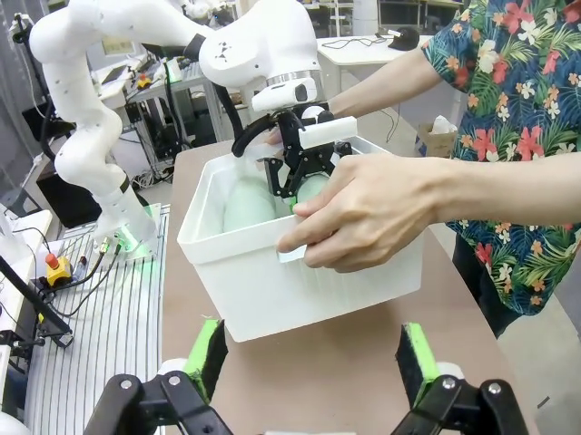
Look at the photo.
Operator: the camera and the spot at 426,196 more than 0.38 m apart?
Robot: no
Operator: What is the depth value of the spot at 275,12? No need to be exact.
Robot: 0.39 m
Operator: What is the distance between the camera and the spot at 124,136? No need to be exact.
Robot: 2.25 m
Operator: Depth of the spot at 130,79 from the viewer? No need to be exact.
Robot: 2.16 m
Operator: what is distance of the spot at 481,100 to the camera
No need to be exact.
Robot: 0.50 m
Operator: I want to know how far the spot at 468,146 is from the camera. No need to be exact.
Robot: 0.57 m
Operator: Depth of the spot at 72,265 from the viewer? No need to be exact.
Robot: 0.91 m
Operator: So how far is the spot at 72,265 from the spot at 124,136? No need to be exact.
Robot: 1.67 m
